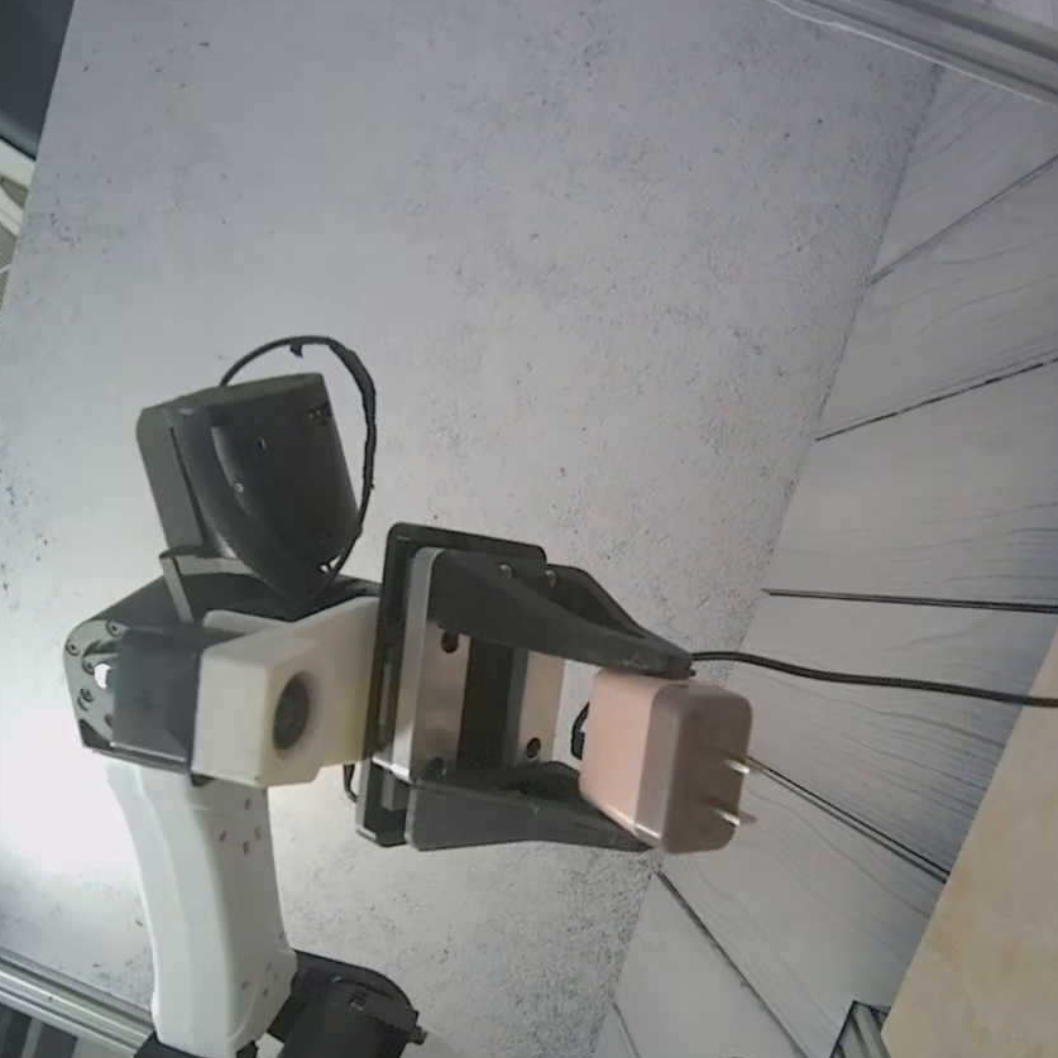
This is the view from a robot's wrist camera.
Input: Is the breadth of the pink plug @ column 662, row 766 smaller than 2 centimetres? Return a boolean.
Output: False
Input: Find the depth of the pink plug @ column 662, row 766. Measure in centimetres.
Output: Approximately 20.6 centimetres.
